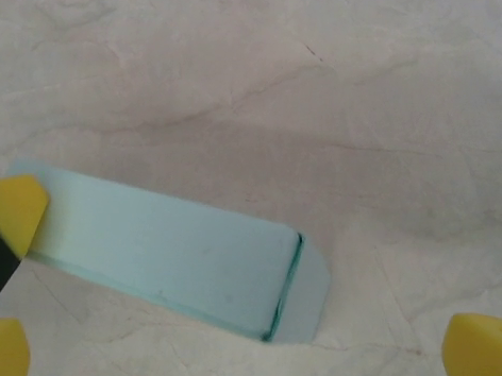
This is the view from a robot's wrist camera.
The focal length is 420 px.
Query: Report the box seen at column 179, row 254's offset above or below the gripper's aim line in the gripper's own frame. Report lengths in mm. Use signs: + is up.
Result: -26
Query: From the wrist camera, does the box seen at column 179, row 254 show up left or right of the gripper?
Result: left
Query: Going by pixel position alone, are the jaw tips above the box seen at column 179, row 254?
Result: no
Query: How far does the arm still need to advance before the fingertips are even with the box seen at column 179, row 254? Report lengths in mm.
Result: 66
